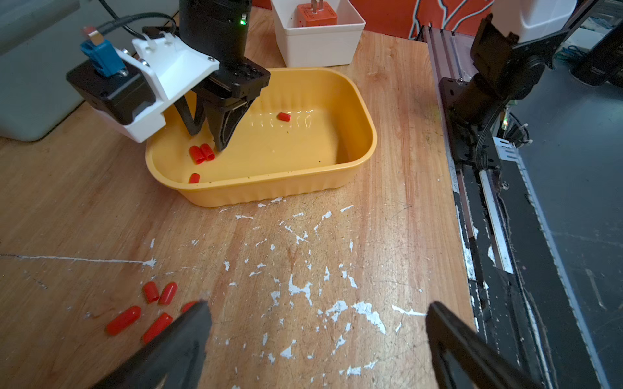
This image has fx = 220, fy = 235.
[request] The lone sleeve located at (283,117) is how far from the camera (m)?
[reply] 0.336
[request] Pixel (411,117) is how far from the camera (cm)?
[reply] 38.0
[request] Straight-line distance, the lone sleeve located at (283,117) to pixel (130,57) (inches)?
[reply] 8.1
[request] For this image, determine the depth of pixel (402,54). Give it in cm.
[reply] 47.8
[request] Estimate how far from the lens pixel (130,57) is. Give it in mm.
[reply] 148
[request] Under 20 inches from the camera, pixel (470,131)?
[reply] yep
